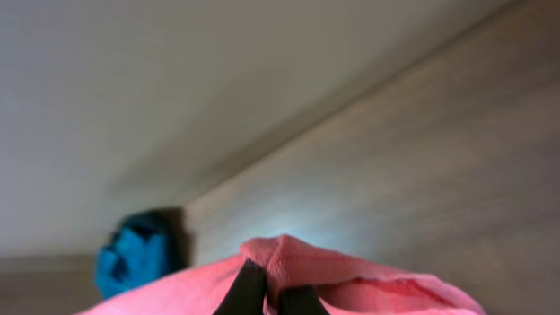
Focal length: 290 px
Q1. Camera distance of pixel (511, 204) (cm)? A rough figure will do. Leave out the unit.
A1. 37

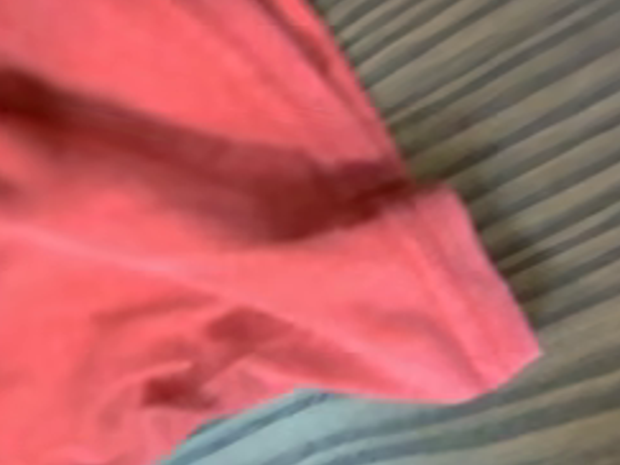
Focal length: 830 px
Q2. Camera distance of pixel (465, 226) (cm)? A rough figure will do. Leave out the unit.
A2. 19

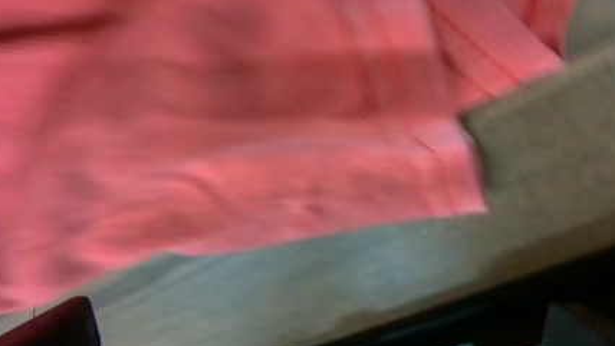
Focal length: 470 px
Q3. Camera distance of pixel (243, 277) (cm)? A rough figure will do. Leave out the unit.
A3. 18

